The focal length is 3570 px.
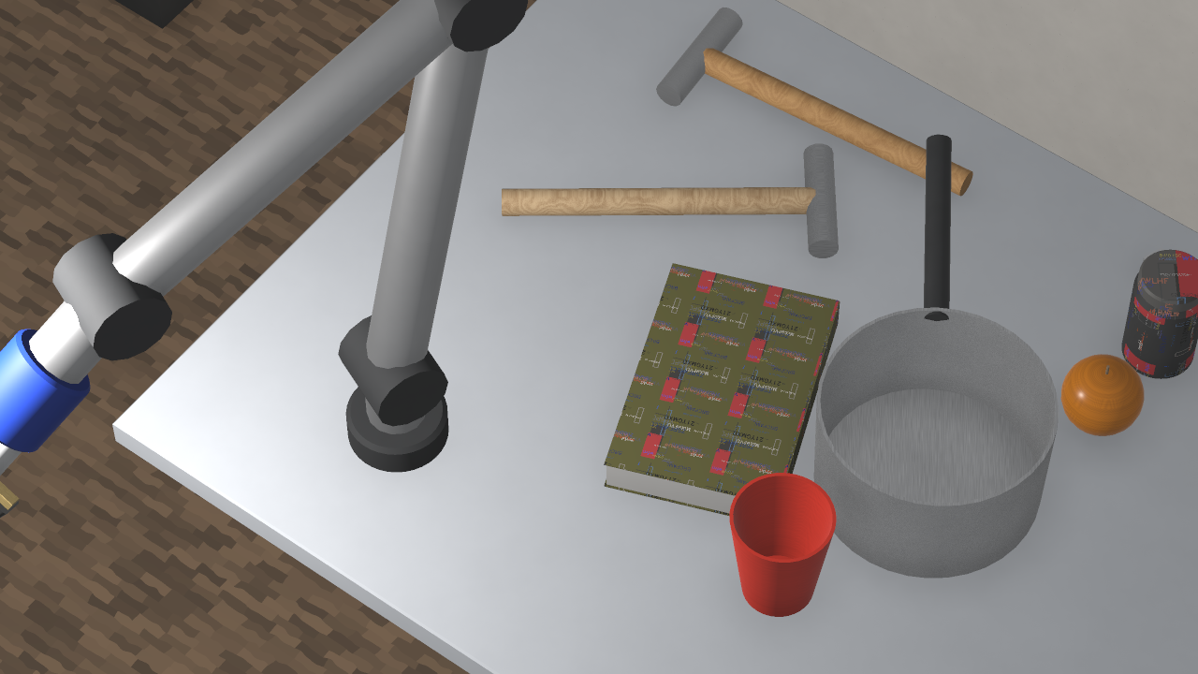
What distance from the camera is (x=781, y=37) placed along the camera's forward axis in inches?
131.35

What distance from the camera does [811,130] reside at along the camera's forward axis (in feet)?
10.732

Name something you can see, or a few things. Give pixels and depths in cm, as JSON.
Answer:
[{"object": "hammer", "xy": [788, 98], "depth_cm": 326.3}, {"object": "jar", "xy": [1162, 315], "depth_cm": 303.0}]

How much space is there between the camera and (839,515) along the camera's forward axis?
117.47 inches

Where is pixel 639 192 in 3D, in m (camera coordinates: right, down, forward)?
(0.036, -0.130, 3.197)

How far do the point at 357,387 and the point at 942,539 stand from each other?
0.521m

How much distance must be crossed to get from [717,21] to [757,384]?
0.417 m

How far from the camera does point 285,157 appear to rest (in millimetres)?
2675

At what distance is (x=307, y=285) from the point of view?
3169mm

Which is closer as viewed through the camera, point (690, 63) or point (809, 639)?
point (809, 639)

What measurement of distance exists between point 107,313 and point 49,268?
1.557 meters

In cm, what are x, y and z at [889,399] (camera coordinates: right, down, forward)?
(25.2, 5.4, 309.0)

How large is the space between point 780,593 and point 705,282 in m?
0.332

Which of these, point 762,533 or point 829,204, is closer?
point 762,533

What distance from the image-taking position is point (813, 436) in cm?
307.3

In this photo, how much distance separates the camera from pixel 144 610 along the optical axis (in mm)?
3932

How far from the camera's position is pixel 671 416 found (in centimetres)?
304.4

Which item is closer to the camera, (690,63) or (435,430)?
(435,430)
